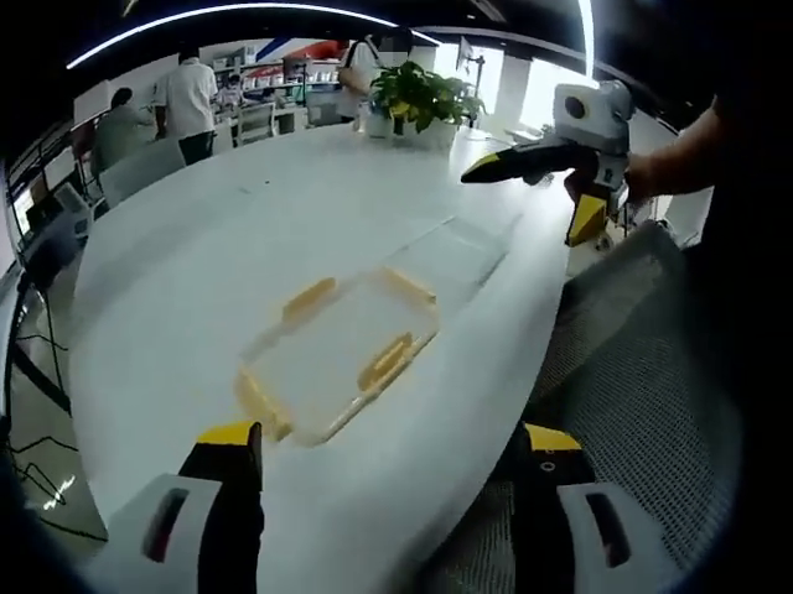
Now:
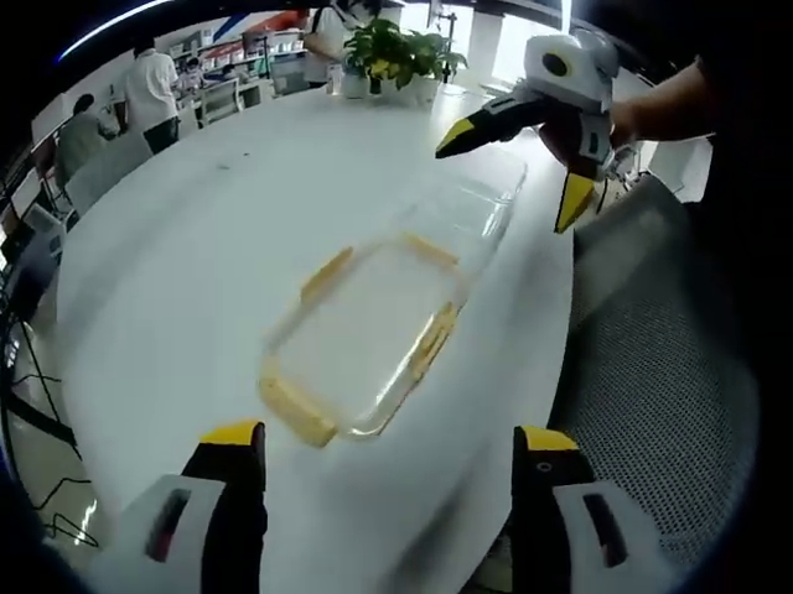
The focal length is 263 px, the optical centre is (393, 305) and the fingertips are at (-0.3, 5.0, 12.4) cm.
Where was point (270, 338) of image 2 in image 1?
[252, 348]
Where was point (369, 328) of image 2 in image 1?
[338, 349]
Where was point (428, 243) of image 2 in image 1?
[407, 280]
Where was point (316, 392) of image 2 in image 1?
[281, 395]
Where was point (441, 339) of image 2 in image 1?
[401, 364]
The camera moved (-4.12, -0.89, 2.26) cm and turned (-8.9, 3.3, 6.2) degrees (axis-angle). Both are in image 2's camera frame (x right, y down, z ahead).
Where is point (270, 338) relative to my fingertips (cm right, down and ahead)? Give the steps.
In image 1: (252, 348)
Lens distortion: too large to triangulate
Depth by eye ≈ 19.5 cm
Right of the camera ≈ -9.9 cm
Down from the camera ≈ 2.7 cm
From the fingertips = (right, down, depth) - fingertips = (-9.9, 2.7, 19.5) - (-0.3, 5.0, 12.4) = (-9.6, -2.3, 7.1) cm
Between the fingers? no
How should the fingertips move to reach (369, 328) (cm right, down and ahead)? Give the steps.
In image 1: (338, 349)
Lens distortion: small
With the camera's turn undone = (338, 349) rotated by (8.9, -3.3, -6.2) degrees = (326, 315)
Disparity in x = 326 - 369 = -43 px
Pixels from centre = 326 - 393 = -67 px
Depth = (focal length * move right - pixels from centre * move ahead) / disparity = (263 * (-4.12) - (-67) * 2.26) / (-43) = (-1083.56 - (-151.42)) / (-43) = -932.14 / (-43) = 21.7 cm
Right of the camera = (x - centre x) * depth / focal length = (369 - 393) * 21.7 / 263 = -2.0 cm
Down from the camera = (y - centre y) * depth / focal length = (328 - 305) * 21.7 / 263 = 1.9 cm
From the fingertips = (right, down, depth) - fingertips = (-2.0, 1.9, 21.7) - (-0.3, 5.0, 12.4) = (-1.7, -3.1, 9.3) cm
Between the fingers? no
